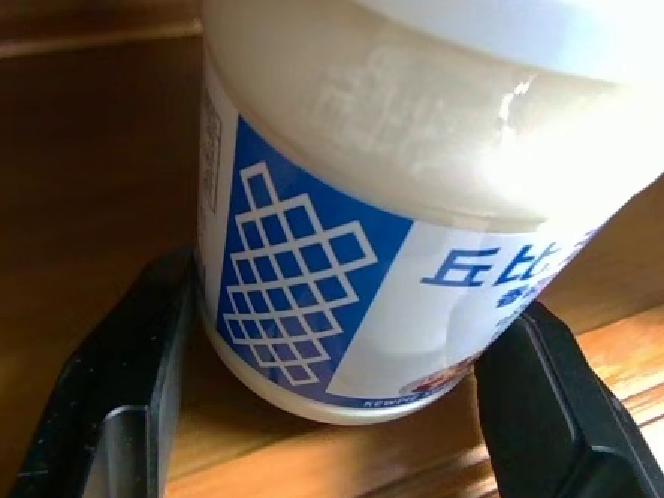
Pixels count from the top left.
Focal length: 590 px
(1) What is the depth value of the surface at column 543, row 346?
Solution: Maybe 8.8 centimeters.
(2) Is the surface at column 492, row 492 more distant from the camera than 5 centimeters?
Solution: Yes.
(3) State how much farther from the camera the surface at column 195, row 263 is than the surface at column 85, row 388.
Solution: Around 2.5 centimeters deeper.
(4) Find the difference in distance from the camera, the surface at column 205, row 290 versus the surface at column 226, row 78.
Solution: 2.9 centimeters behind.
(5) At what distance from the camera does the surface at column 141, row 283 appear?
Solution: That's 9.0 centimeters.
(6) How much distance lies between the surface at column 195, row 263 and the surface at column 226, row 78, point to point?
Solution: About 4.1 centimeters apart.
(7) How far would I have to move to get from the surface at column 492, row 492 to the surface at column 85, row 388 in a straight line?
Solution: About 7.4 centimeters, straight-line.
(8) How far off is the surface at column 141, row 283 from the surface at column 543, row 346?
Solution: It's about 6.1 centimeters.
